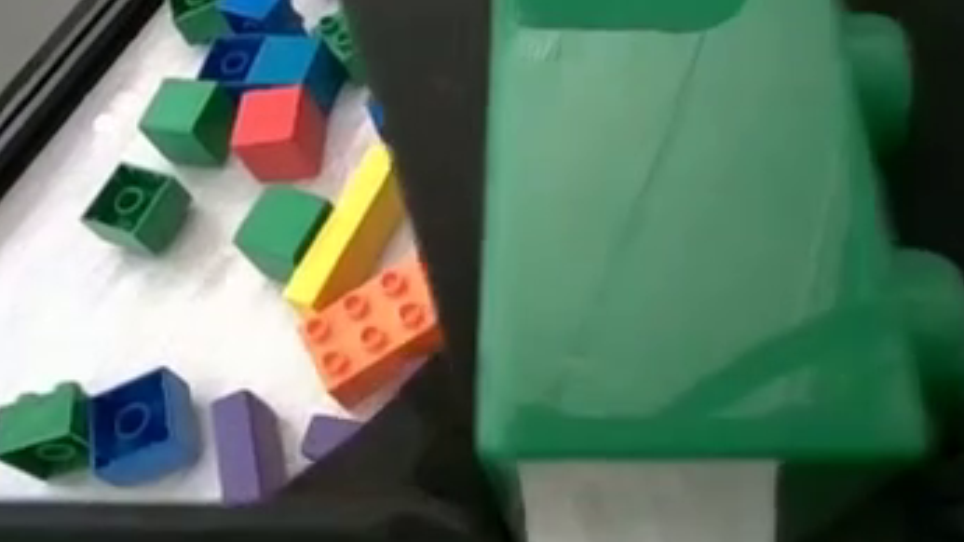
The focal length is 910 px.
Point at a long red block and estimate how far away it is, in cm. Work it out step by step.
Location: (278, 132)
Edges: (233, 134), (322, 134)
Apparent size = 322 - 233 = 89 px
Actual size ≈ 3.8 cm
Depth = focal length · actual size / apparent size = 910 · 3.8 / 89 = 38.9 cm
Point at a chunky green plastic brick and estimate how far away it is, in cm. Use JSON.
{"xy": [43, 423], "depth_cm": 32.7}
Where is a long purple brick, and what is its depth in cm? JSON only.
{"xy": [247, 431], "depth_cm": 31.7}
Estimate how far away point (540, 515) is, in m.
0.06
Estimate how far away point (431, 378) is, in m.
0.08
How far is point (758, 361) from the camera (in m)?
0.05
